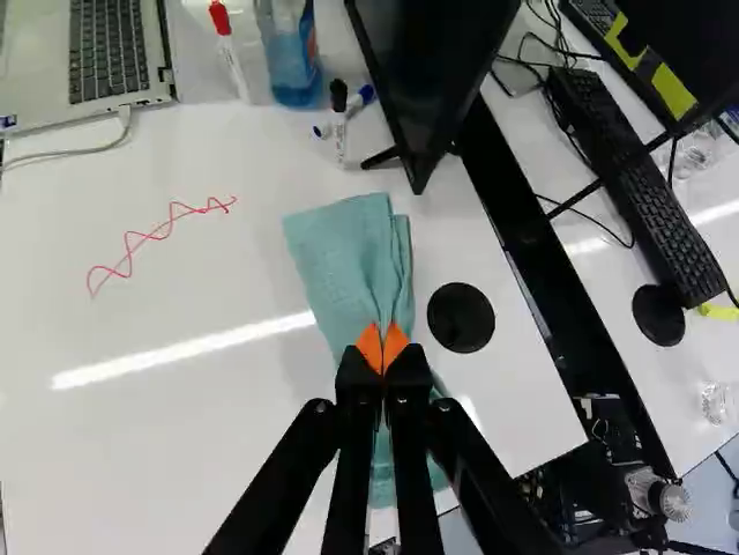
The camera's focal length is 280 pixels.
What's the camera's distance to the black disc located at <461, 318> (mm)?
349 millimetres

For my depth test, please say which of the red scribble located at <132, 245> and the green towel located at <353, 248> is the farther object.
the red scribble

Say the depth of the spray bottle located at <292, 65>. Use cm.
35.0 centimetres

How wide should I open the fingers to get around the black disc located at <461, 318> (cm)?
8.8 centimetres

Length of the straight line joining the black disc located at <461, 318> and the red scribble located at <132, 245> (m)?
0.402 metres

